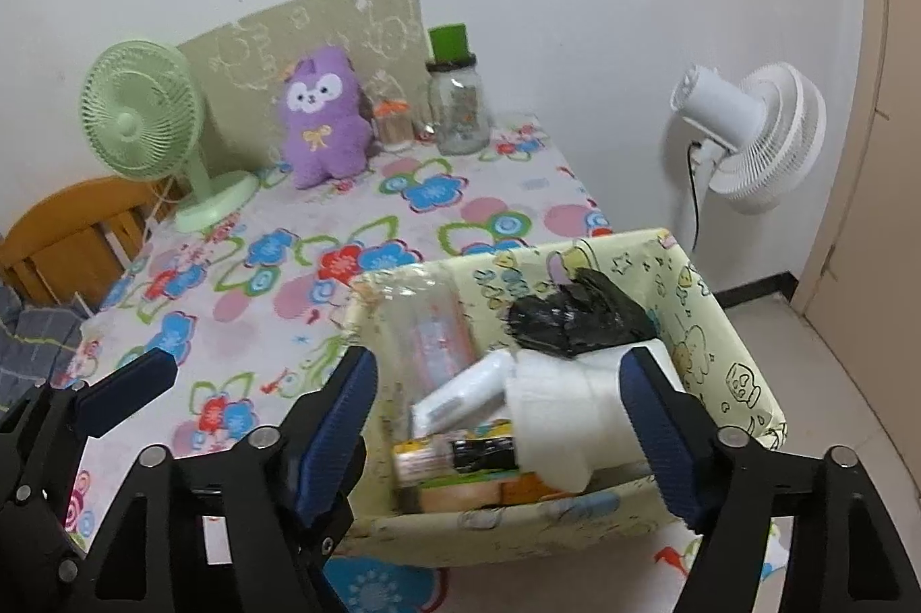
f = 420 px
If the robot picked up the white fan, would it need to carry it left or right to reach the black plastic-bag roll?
left

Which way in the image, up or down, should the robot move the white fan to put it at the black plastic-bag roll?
down

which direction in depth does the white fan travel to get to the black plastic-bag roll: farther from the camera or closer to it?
closer

